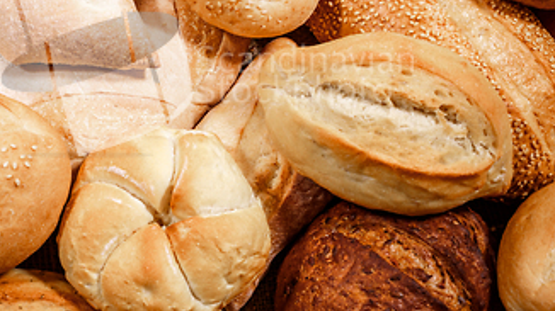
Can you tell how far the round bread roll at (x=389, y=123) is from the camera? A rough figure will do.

30 cm

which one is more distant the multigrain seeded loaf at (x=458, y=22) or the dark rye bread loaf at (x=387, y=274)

The multigrain seeded loaf

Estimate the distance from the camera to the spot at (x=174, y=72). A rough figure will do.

35 cm

